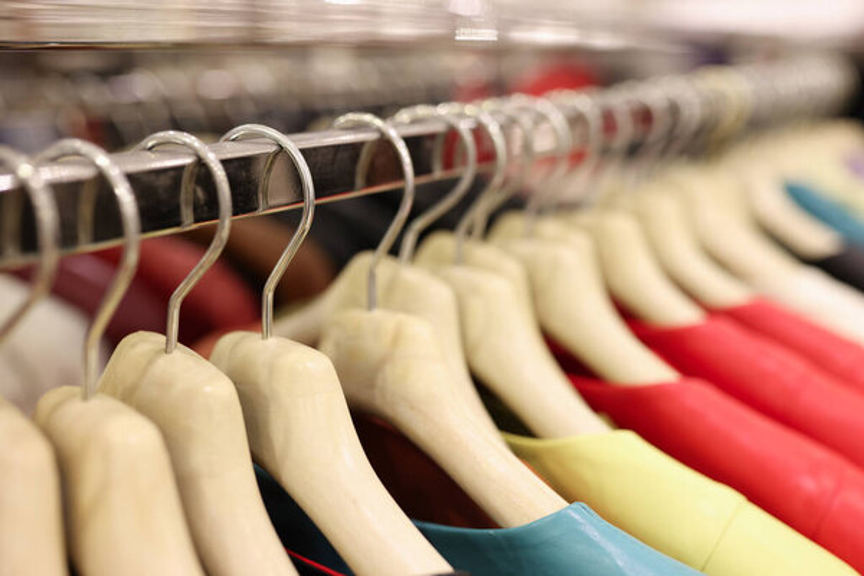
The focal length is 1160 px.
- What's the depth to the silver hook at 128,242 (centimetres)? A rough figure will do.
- ~44 centimeters
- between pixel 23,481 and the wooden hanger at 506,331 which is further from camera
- The wooden hanger at 506,331
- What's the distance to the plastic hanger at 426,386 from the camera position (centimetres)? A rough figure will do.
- ~53 centimeters
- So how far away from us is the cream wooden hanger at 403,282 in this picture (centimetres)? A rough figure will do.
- ~59 centimeters
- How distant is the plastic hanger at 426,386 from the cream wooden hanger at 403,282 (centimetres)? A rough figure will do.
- ~8 centimeters
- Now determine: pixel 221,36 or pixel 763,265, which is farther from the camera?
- Pixel 763,265
